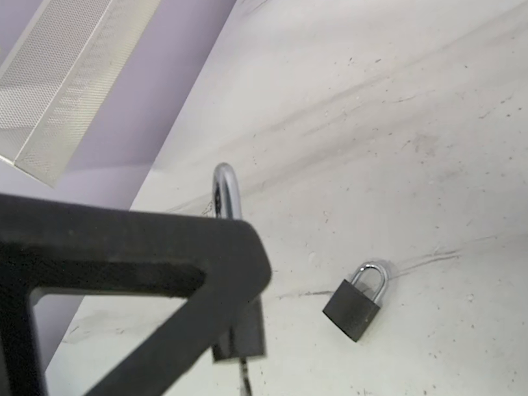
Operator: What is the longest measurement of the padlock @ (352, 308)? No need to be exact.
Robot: approx. 0.05m
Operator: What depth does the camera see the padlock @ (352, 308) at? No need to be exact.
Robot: approx. 0.30m
